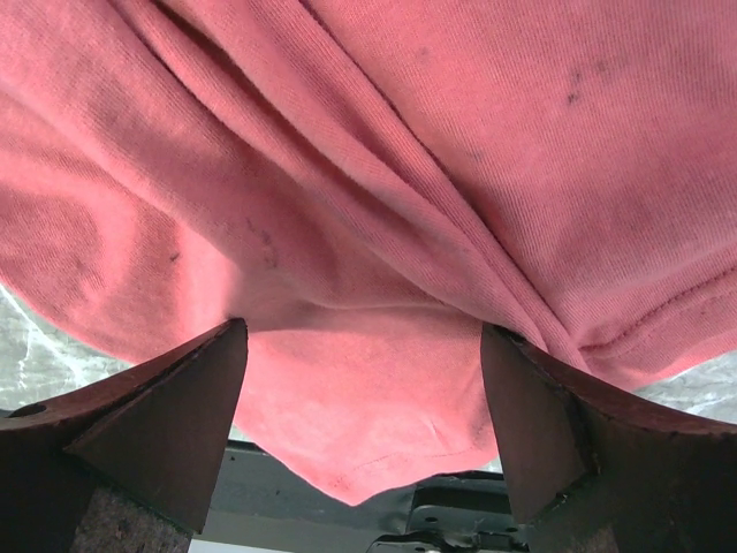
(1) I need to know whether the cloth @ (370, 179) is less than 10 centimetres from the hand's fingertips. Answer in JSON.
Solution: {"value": true}
